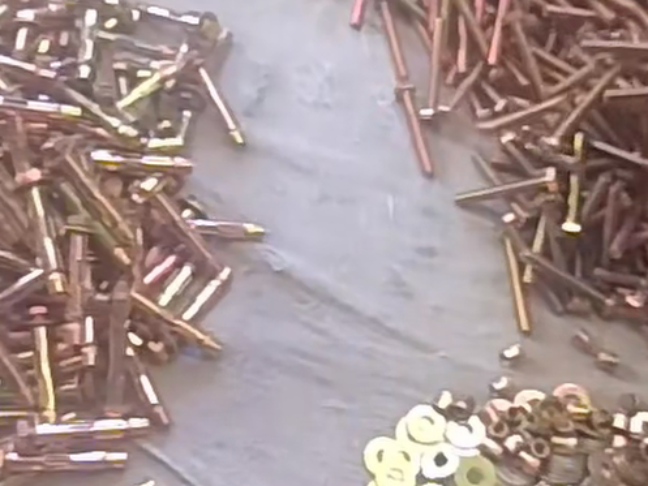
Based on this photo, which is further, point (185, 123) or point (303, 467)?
point (185, 123)

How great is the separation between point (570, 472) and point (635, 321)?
0.342 feet

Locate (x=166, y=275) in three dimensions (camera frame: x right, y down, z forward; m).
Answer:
(-0.092, 0.019, 0.518)

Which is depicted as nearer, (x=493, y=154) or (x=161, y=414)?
(x=161, y=414)

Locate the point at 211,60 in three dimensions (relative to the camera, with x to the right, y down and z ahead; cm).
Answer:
(-7.4, -11.9, 59.3)

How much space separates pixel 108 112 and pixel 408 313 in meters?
0.21

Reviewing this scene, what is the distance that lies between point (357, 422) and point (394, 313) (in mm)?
69

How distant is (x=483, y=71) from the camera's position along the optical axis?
1.890 ft

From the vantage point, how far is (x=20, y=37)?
20.35 inches

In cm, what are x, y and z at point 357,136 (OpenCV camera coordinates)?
(2.1, -6.7, 57.3)

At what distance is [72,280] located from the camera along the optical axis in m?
0.46

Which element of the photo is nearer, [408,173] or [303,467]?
[303,467]

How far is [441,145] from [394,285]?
10.4 cm

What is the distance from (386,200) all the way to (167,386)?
0.575ft

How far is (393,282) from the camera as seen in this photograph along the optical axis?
1.743 feet

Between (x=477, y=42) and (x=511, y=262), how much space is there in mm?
147

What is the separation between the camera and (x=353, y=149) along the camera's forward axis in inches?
22.37

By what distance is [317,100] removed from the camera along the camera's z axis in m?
0.59

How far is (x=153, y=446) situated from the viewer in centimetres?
47.9

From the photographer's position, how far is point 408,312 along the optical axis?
52.3 cm

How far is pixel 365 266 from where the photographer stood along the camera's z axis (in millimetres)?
534
